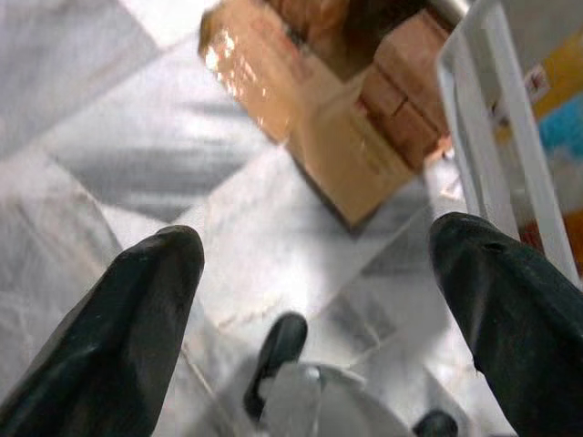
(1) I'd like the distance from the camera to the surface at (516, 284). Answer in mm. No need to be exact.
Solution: about 66 mm
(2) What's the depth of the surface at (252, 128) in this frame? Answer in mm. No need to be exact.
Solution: about 755 mm
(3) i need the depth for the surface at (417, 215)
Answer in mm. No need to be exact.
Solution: about 745 mm
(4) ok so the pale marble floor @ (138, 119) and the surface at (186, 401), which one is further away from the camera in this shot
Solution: the pale marble floor @ (138, 119)
